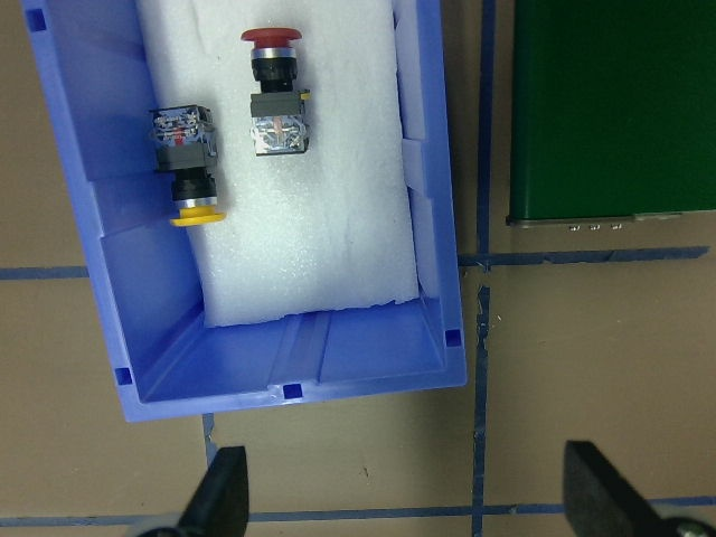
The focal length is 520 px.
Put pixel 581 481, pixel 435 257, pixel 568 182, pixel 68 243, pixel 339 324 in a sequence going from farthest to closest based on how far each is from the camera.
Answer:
1. pixel 68 243
2. pixel 339 324
3. pixel 568 182
4. pixel 435 257
5. pixel 581 481

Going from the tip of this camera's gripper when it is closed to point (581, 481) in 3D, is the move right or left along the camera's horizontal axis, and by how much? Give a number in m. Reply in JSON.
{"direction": "right", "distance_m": 0.045}

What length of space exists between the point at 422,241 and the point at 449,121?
113mm

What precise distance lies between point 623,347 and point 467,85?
0.259m

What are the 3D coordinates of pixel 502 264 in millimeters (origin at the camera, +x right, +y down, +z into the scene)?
(115, -2, 426)

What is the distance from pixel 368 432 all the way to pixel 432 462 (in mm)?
66

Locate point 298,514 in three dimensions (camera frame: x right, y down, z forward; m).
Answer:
(-0.060, 0.229, 0.480)

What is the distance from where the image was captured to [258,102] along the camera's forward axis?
34.0cm

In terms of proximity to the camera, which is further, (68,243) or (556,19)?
(68,243)

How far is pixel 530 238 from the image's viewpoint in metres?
0.421

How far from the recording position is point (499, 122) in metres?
0.398

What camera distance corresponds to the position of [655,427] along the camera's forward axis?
46.7 centimetres

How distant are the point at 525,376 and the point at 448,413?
0.245 feet

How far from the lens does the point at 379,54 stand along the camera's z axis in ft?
1.181

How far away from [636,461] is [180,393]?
40.9 cm

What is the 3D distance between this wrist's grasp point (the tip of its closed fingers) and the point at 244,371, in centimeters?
18.9

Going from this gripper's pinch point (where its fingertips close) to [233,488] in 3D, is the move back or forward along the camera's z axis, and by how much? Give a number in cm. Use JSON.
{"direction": "back", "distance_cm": 3.0}

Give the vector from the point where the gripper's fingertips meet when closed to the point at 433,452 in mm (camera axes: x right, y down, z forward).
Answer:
(52, 109, 307)

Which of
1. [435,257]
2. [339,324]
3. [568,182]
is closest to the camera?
[435,257]

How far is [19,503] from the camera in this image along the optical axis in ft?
1.549

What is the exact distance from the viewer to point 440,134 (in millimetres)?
272

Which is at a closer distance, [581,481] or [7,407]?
[581,481]

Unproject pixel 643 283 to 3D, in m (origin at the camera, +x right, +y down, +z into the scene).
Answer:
(0.236, 0.013, 0.433)

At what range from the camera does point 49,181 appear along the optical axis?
0.403 metres

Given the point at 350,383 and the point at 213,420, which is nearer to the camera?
the point at 350,383

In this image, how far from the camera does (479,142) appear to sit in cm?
40.2
